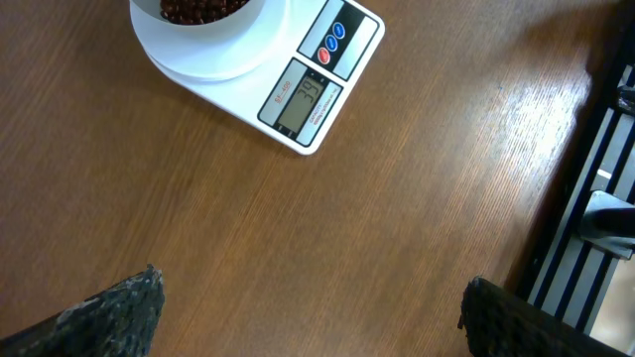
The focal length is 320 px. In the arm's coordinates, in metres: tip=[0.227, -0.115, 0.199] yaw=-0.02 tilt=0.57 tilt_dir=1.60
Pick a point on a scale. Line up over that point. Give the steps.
Scale: pixel (272, 62)
Going straight down, the gripper lands at: (324, 240)
Error right in the image ≈ -0.048 m
Error up in the image ≈ 0.163 m
Image right, in the arm's axes = (cos(yaw), sin(yaw)) = (cos(-0.02), sin(-0.02)) = (1.000, -0.020)
Image up, in the arm's axes = (-sin(yaw), cos(yaw)) = (0.020, 1.000)
Move = error right · image right + error up · image up = -0.048 · (1.000, -0.020) + 0.163 · (0.020, 1.000) = (-0.045, 0.164) m
Goal = tip + move = (0.227, -0.115) + (-0.045, 0.164) = (0.182, 0.049) m
Distance to move = √((-0.045)² + 0.164²) = 0.170 m
Already lined up (within 0.02 m)? 0.170 ≥ 0.02, so no
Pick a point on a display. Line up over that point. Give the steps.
Display: pixel (310, 90)
Going straight down, the gripper lands at: (324, 240)
Error right in the image ≈ -0.014 m
Error up in the image ≈ 0.139 m
Image right, in the arm's axes = (cos(yaw), sin(yaw)) = (cos(-0.02), sin(-0.02)) = (1.000, -0.020)
Image up, in the arm's axes = (-sin(yaw), cos(yaw)) = (0.020, 1.000)
Move = error right · image right + error up · image up = -0.014 · (1.000, -0.020) + 0.139 · (0.020, 1.000) = (-0.011, 0.139) m
Goal = tip + move = (0.227, -0.115) + (-0.011, 0.139) = (0.216, 0.024) m
Distance to move = √((-0.011)² + 0.139²) = 0.139 m
Already lined up (within 0.02 m)? 0.139 ≥ 0.02, so no
